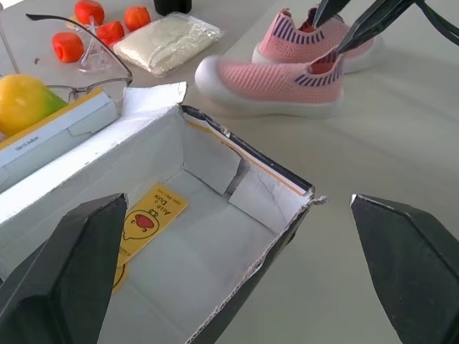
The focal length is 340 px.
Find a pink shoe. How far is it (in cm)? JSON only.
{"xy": [296, 89], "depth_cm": 34.4}
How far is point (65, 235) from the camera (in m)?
0.07
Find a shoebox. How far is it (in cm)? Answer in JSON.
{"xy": [192, 277], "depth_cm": 25.0}
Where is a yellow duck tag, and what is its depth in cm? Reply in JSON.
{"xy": [160, 205], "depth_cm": 28.6}
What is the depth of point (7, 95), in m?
0.30
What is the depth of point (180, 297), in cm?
24.1
